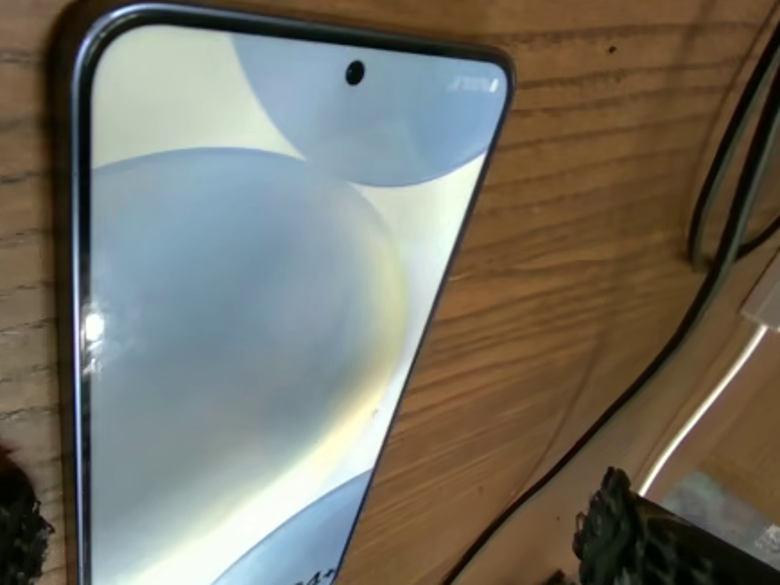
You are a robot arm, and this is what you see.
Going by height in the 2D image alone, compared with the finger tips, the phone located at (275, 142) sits higher.
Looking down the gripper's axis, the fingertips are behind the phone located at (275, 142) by 10 mm.
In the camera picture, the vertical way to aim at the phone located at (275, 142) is up.
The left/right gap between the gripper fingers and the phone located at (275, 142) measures 5 mm left.
